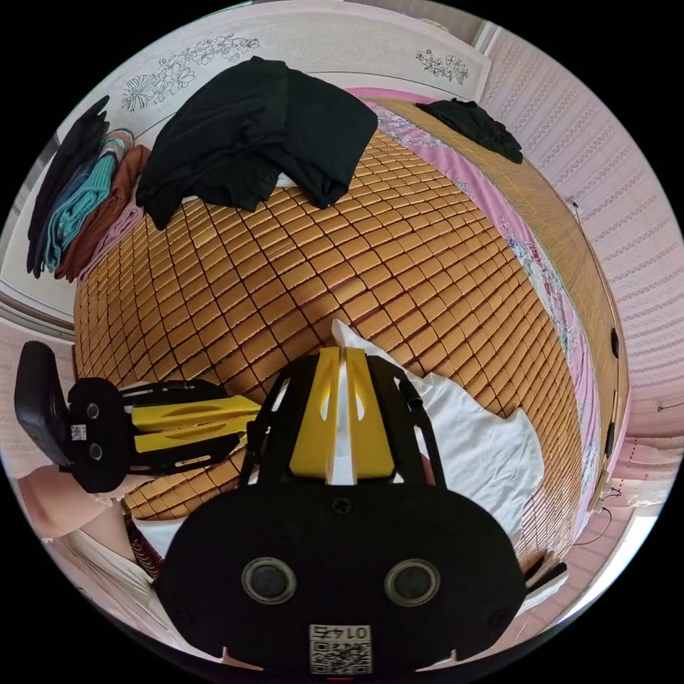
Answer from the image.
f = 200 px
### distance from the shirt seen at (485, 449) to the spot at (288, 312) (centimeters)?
31.6 centimetres

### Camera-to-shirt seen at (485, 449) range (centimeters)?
21.3 centimetres

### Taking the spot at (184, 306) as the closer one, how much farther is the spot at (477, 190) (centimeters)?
10.5 centimetres

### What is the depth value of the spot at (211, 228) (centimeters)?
22.3 centimetres

